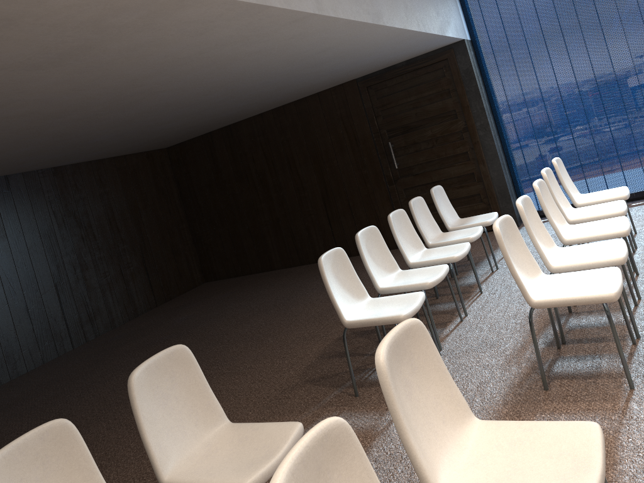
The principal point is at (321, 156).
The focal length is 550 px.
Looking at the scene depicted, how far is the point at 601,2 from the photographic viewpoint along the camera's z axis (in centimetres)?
632

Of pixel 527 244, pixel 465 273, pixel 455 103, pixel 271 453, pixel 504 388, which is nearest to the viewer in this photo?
pixel 271 453

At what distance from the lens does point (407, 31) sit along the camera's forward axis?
527cm

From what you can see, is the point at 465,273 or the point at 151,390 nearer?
the point at 151,390

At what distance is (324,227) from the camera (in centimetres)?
830

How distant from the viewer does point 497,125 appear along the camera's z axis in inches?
278

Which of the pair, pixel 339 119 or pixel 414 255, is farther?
pixel 339 119

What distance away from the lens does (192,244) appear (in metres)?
9.62

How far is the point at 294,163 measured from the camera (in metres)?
8.40

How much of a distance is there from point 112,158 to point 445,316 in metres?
6.11

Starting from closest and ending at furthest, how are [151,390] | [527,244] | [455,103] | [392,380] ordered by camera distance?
[392,380], [151,390], [527,244], [455,103]

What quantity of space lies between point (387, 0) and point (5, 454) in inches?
166

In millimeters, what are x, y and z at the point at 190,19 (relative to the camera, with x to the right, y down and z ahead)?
(-729, -756, 3049)

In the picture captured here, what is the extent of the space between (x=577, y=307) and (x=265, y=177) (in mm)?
5567

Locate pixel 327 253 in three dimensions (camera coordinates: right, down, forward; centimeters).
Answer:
(4, 66, 375)

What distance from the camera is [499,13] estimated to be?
22.7 feet

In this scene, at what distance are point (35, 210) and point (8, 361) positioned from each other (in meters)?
1.90

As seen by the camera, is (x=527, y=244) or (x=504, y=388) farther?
(x=527, y=244)

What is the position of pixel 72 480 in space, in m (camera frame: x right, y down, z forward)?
(-0.88, 1.15, 1.95)

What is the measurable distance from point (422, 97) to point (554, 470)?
19.7 feet

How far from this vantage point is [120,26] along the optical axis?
283 centimetres

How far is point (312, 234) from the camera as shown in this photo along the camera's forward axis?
842 centimetres

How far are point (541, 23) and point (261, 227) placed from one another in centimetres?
507
